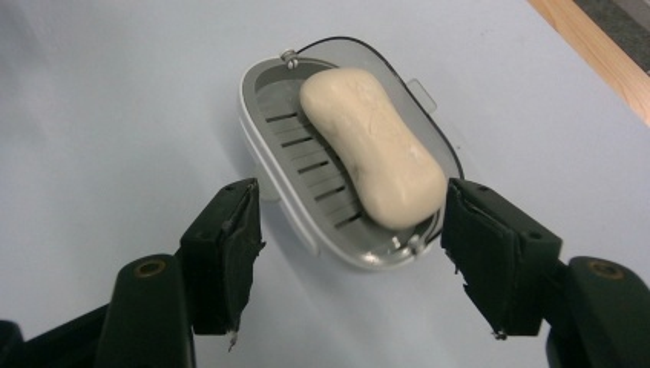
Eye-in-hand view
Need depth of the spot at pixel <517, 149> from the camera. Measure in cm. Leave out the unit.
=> 22.9
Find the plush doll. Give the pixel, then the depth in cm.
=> not in this picture
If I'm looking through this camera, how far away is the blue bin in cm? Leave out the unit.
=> not visible
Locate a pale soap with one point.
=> <371, 144>
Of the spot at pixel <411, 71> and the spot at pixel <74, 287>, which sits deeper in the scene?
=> spot at pixel <411, 71>
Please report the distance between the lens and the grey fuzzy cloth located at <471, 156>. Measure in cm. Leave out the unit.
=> not in the image
